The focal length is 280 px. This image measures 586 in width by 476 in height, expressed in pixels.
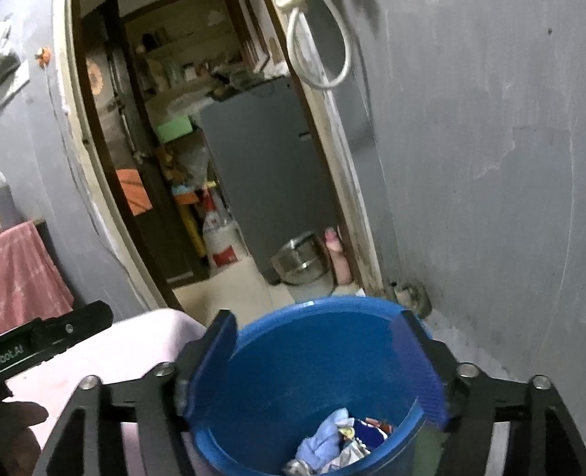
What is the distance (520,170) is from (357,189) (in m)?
0.528

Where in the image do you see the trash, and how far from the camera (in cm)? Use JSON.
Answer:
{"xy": [337, 441], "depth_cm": 36.1}

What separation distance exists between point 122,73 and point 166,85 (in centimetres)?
49.9

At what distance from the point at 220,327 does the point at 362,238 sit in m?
0.837

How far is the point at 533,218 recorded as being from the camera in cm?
32.8

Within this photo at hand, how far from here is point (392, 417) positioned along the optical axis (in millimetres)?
371

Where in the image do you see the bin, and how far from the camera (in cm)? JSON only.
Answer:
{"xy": [314, 373], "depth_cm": 39.6}

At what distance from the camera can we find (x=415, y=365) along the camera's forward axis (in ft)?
0.279

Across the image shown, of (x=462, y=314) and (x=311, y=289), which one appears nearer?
(x=462, y=314)

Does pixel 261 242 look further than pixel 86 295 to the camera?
Yes

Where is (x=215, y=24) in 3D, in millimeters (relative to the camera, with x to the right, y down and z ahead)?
(-615, -1594, 1565)

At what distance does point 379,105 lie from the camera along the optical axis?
0.665 meters

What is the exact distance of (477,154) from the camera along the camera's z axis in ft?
1.357

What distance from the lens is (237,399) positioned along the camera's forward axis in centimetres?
31.8

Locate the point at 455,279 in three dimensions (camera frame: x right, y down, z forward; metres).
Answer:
(0.424, 0.109, 0.631)

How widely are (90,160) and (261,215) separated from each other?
728 mm

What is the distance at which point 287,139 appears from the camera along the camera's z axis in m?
1.113

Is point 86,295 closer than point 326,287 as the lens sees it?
Yes

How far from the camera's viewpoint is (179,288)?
1.640 m
